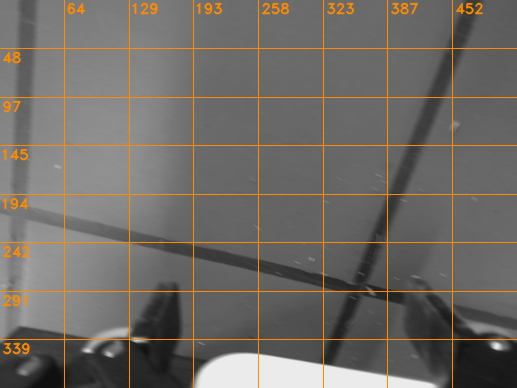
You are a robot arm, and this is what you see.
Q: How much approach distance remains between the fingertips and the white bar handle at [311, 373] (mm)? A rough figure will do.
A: Approximately 15 millimeters
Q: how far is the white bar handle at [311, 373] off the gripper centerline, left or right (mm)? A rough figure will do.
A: 11 millimeters to the right
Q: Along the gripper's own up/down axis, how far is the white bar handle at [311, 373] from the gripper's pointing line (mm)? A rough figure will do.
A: 54 millimeters down
